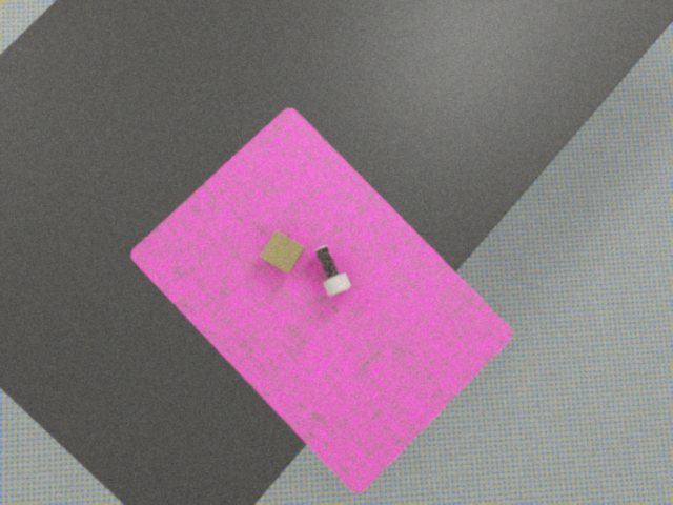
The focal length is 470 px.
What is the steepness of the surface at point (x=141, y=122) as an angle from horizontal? Roughly 0°
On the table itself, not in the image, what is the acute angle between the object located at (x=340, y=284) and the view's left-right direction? Roughly 66°
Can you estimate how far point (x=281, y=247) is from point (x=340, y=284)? Roughly 0.09 meters
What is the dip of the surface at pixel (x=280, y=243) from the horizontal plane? Roughly 0°
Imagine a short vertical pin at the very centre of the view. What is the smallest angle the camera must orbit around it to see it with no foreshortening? Roughly 85°
